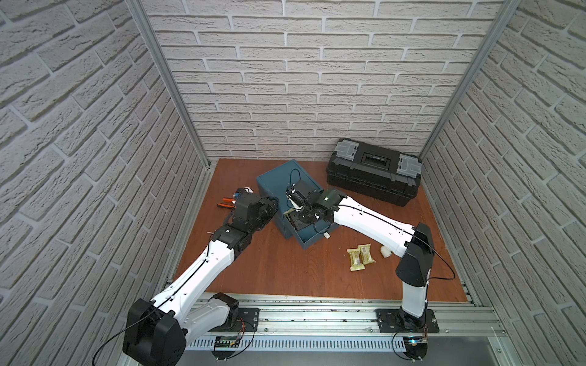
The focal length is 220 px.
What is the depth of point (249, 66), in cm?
87.1
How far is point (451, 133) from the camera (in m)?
1.00
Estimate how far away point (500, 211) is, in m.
0.75
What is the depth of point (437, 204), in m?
1.10
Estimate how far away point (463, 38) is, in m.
0.80
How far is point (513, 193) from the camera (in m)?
0.70
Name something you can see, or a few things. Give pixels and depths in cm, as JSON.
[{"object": "orange handled pipe wrench", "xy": [231, 201], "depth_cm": 58.9}, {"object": "black plastic toolbox", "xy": [377, 171], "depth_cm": 97.0}]
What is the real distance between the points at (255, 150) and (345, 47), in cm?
65.6
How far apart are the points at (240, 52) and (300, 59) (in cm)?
22.7
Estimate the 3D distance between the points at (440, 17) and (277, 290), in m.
1.11
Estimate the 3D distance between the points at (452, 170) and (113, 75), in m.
1.29
